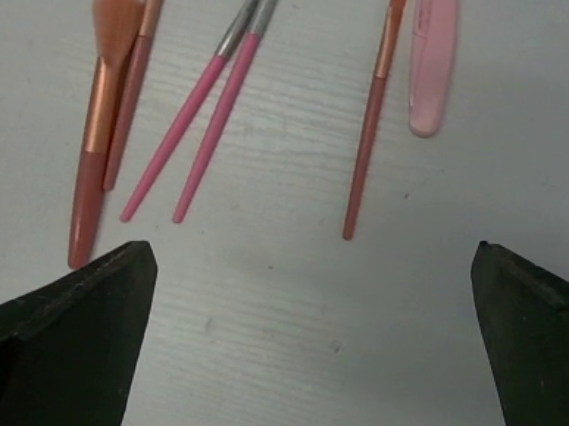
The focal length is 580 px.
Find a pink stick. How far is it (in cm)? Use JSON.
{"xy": [228, 99], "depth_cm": 23.8}
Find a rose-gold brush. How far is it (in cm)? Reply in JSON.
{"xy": [116, 8], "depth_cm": 23.3}
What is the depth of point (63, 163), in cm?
24.7
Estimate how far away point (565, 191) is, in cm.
22.9
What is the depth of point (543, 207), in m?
0.23
